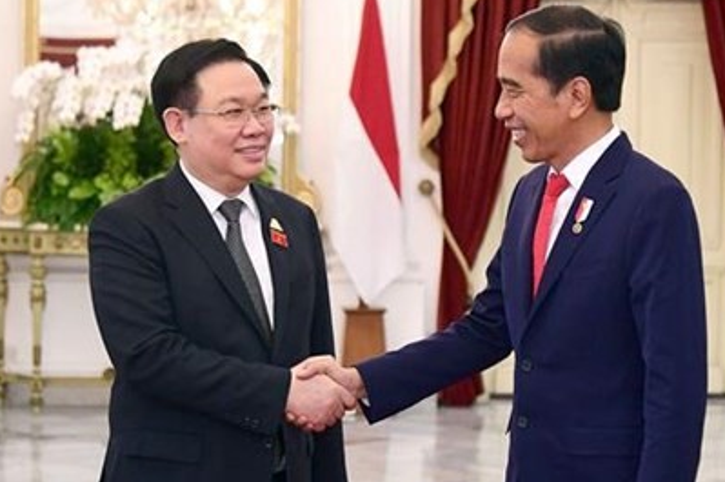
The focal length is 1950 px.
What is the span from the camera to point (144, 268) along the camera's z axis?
3.65 m

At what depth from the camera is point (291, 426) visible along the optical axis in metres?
3.74

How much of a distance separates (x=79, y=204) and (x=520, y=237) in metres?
6.80

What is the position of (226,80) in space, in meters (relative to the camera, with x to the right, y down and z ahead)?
(-0.26, -0.30, 3.72)

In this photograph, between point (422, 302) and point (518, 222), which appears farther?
point (422, 302)

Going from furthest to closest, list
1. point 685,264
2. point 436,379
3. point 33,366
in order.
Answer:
point 33,366
point 436,379
point 685,264

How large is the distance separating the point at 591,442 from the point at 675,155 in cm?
815

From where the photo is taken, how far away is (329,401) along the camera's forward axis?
372cm

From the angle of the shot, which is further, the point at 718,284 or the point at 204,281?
the point at 718,284

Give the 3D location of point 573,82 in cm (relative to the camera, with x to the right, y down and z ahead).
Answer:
(37, -28, 346)

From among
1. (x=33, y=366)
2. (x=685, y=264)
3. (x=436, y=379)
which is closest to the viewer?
(x=685, y=264)

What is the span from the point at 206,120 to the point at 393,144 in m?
7.03

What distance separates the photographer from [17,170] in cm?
1069

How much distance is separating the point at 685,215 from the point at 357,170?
7.28m

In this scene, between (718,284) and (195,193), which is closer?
(195,193)

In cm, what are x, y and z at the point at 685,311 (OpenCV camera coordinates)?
(56, 12, 335)

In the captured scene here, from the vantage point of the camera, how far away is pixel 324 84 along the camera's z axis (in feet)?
36.0

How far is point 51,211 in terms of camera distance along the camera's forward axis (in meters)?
10.3

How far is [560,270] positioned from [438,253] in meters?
7.65

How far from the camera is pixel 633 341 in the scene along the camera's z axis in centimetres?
346

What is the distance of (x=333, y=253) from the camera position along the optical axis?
36.3 feet

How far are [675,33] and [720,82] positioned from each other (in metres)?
0.47

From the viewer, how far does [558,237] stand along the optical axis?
3522mm
